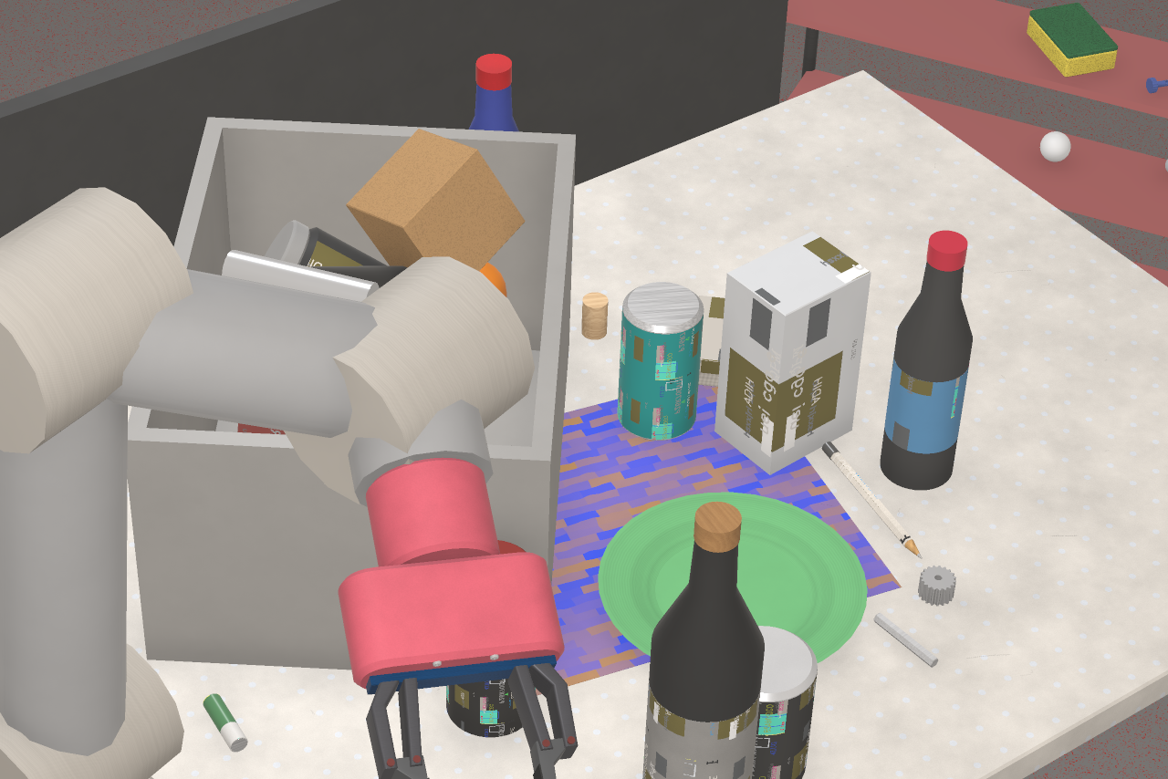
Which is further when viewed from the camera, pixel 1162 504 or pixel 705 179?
pixel 705 179

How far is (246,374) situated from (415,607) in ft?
0.544

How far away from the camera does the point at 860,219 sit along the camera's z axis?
8.216 ft

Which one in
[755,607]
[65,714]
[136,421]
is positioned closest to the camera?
[65,714]

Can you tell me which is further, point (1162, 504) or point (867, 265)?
point (867, 265)

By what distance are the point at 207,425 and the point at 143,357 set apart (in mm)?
672

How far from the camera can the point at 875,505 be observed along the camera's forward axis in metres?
2.194

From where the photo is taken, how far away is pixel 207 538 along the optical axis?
1.967m

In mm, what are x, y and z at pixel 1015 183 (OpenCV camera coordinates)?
(404, -193, 2554)

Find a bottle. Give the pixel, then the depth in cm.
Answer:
[705, 665], 178.7 cm

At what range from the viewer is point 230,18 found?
14.600 ft

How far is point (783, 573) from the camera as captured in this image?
2.136 metres

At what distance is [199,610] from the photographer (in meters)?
2.015

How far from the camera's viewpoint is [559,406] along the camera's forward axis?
2.108m

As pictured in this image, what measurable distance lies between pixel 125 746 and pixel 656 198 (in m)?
0.917

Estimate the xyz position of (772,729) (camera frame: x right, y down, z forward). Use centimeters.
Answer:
(13.2, 23.8, 190.9)

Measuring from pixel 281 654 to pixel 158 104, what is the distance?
56.2 centimetres

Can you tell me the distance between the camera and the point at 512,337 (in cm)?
165.0
